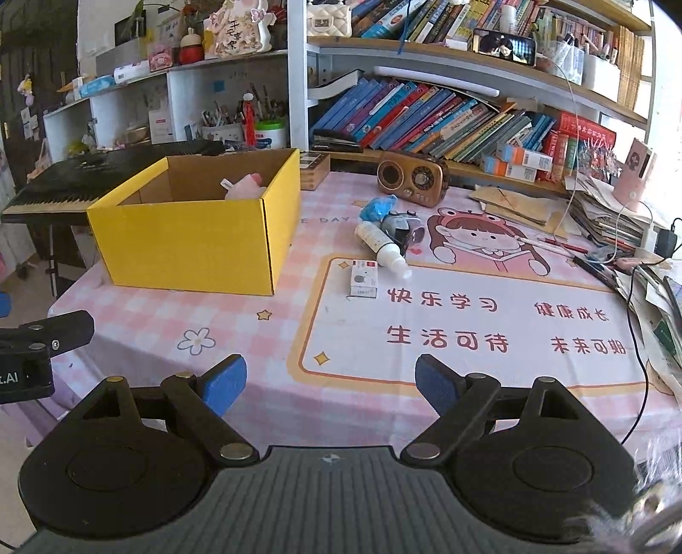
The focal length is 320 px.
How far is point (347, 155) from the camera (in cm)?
72.6
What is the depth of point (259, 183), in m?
0.45
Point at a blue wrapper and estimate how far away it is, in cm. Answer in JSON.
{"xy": [377, 207], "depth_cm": 43.1}
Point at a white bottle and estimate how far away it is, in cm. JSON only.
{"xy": [381, 249], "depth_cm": 39.1}
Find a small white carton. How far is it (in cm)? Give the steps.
Pixel: (363, 279)
Edges: (350, 278), (377, 279)
Size in pixels = sqrt((377 - 350)^2 + (279 - 278)^2) = 27 px
Actual size: about 3.0 cm
Depth = focal length * actual size / size in pixels = 320 * 3.0 / 27 = 35.6 cm
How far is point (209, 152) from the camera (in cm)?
72.5
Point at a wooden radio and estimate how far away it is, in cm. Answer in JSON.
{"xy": [413, 176], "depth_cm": 55.6}
